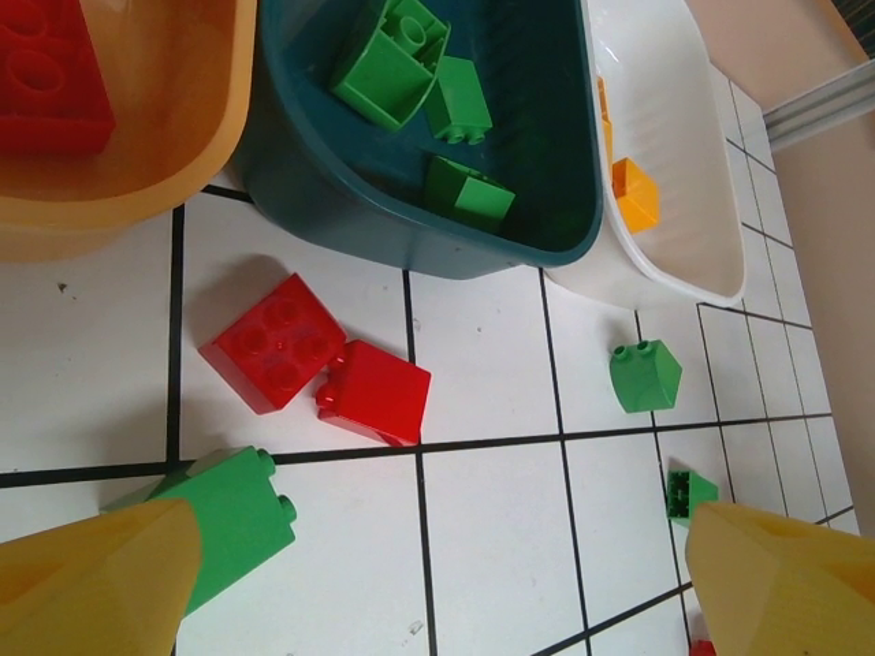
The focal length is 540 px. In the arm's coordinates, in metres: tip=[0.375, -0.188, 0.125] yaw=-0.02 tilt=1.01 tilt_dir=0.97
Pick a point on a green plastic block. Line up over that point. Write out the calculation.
Green plastic block: pixel (645, 369)
Going straight down, the gripper lands at: (251, 522)
Offset right in the image ≈ 0.234 m
Offset up in the image ≈ 0.084 m
Image right, in the arm's axes = (cos(yaw), sin(yaw)) = (cos(-0.02), sin(-0.02)) = (1.000, -0.020)
Image up, in the arm's axes = (-sin(yaw), cos(yaw)) = (0.020, 1.000)
Move = offset right × image right + offset up × image up = 0.234 × (1.000, -0.020) + 0.084 × (0.020, 1.000) = (0.236, 0.079) m
New position = tip + move = (0.375, -0.188) + (0.236, 0.079) = (0.611, -0.109) m
Length of the move = √(0.236² + 0.079²) = 0.249 m
Lined up before the move (within 0.02 m)? 0.249 ≥ 0.02, so no
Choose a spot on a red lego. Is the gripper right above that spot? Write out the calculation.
Red lego: pixel (275, 349)
Going straight down, the gripper lands at: (251, 522)
Offset right in the image ≈ 0.007 m
Offset up in the image ≈ 0.055 m
Image right, in the arm's axes = (cos(yaw), sin(yaw)) = (cos(-0.02), sin(-0.02)) = (1.000, -0.020)
Image up, in the arm's axes = (-sin(yaw), cos(yaw)) = (0.020, 1.000)
Move = offset right × image right + offset up × image up = 0.007 × (1.000, -0.020) + 0.055 × (0.020, 1.000) = (0.008, 0.055) m
New position = tip + move = (0.375, -0.188) + (0.008, 0.055) = (0.383, -0.133) m
Length of the move = √(0.008² + 0.055²) = 0.056 m
Lined up (within 0.02 m)? 0.056 ≥ 0.02, so no
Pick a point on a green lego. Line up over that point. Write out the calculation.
Green lego: pixel (460, 194)
Going straight down, the gripper lands at: (251, 522)
Offset right in the image ≈ 0.081 m
Offset up in the image ≈ 0.139 m
Image right, in the arm's axes = (cos(yaw), sin(yaw)) = (cos(-0.02), sin(-0.02)) = (1.000, -0.020)
Image up, in the arm's axes = (-sin(yaw), cos(yaw)) = (0.020, 1.000)
Move = offset right × image right + offset up × image up = 0.081 × (1.000, -0.020) + 0.139 × (0.020, 1.000) = (0.084, 0.137) m
New position = tip + move = (0.375, -0.188) + (0.084, 0.137) = (0.459, -0.051) m
Length of the move = √(0.084² + 0.137²) = 0.161 m
Lined up before the move (within 0.02 m)? 0.161 ≥ 0.02, so no
